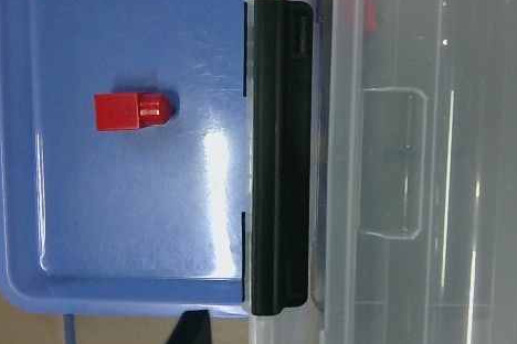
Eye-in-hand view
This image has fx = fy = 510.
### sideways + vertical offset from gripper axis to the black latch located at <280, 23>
left 4.0 cm; up 10.3 cm

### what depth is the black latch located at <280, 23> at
28.0 cm

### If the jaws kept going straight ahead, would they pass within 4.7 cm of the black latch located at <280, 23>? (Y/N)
N

